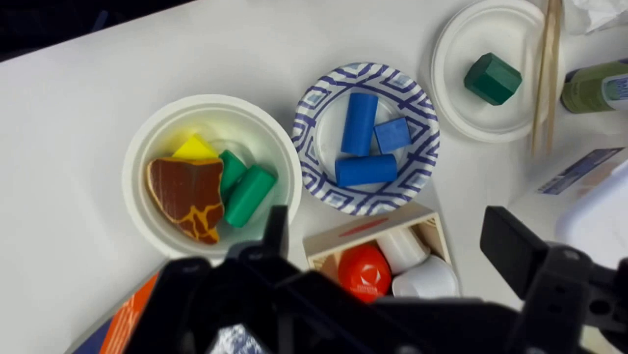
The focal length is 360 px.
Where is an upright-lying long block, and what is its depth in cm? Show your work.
Location: (359, 123)
Edges: (354, 154), (364, 94)
Span in the image = √((364 − 354)² + (154 − 94)²) = 61 px
Actual span ≈ 6.3 cm
Depth = focal length × actual span ÷ span in the image = 360 × 6.3 ÷ 61 = 37.2 cm
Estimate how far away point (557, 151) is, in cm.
42.3
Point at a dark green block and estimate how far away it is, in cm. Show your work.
Location: (493, 79)
Edges: (472, 65), (513, 94)
Span in the image = √((513 − 472)² + (94 − 65)²) = 50 px
Actual span ≈ 5.3 cm
Depth = focal length × actual span ÷ span in the image = 360 × 5.3 ÷ 50 = 38.2 cm
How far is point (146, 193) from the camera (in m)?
0.319
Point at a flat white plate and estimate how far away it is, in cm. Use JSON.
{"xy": [490, 29], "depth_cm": 39.6}
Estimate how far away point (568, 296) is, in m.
0.089
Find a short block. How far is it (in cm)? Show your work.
Location: (392, 135)
Edges: (377, 140), (409, 131)
Span in the image = √((409 − 377)² + (140 − 131)²) = 33 px
Actual span ≈ 3.6 cm
Depth = focal length × actual span ÷ span in the image = 360 × 3.6 ÷ 33 = 39.3 cm
